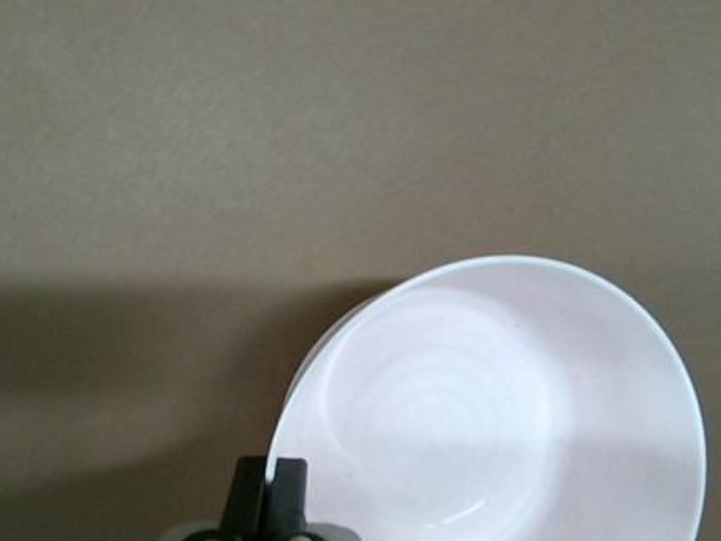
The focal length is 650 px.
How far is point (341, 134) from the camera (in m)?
0.19
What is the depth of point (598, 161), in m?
0.22
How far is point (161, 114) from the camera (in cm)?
18.0
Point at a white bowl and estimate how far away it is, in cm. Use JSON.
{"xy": [496, 418], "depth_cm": 19.9}
